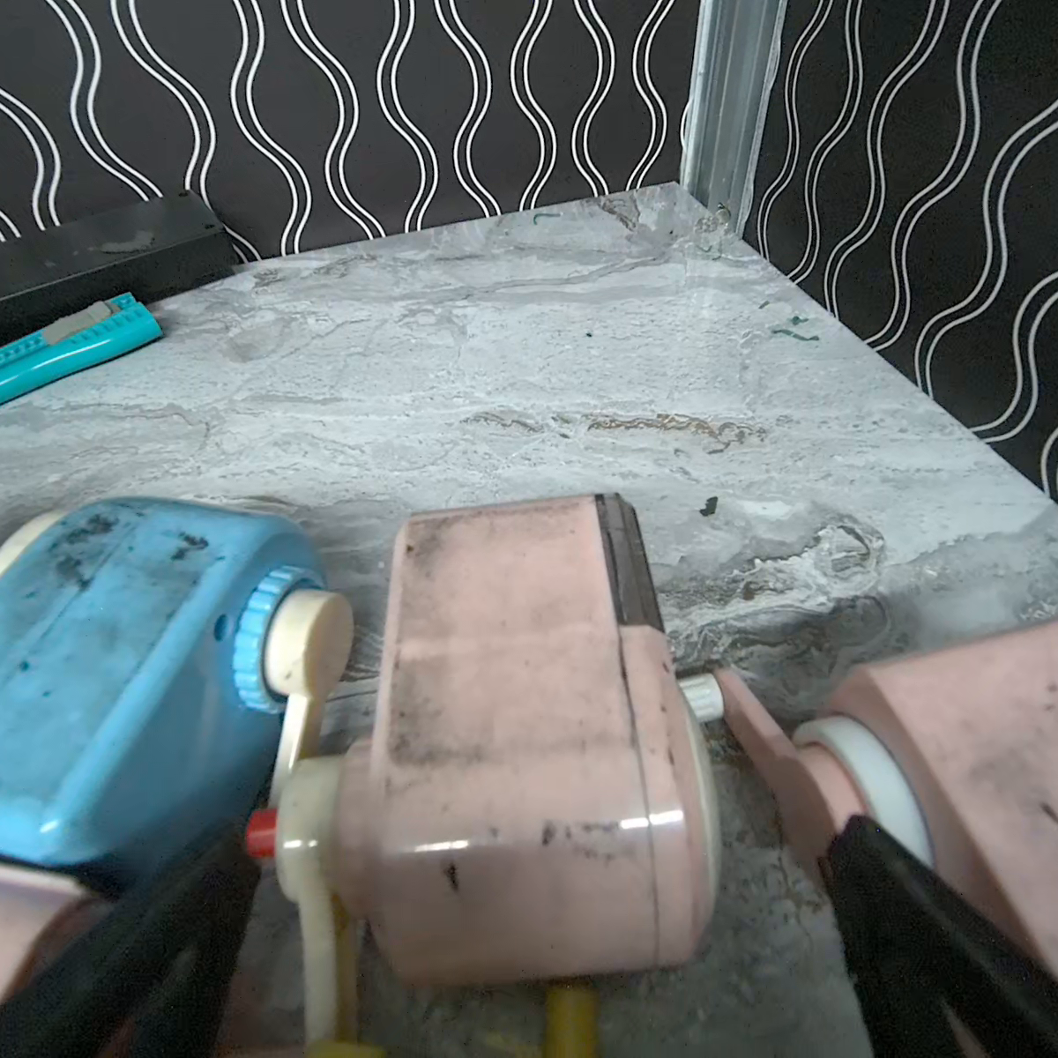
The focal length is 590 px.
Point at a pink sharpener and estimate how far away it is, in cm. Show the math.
Location: (513, 686)
Endpoints: (280, 800), (689, 706)
Size in pixels = sqrt((689 - 280)**2 + (800 - 706)**2) = 420 px
True size ~ 7.7 cm
Depth = focal length * true size / size in pixels = 590 * 7.7 / 420 = 10.8 cm
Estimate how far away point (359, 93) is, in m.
0.358
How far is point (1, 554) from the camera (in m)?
0.143
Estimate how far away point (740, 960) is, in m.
0.126
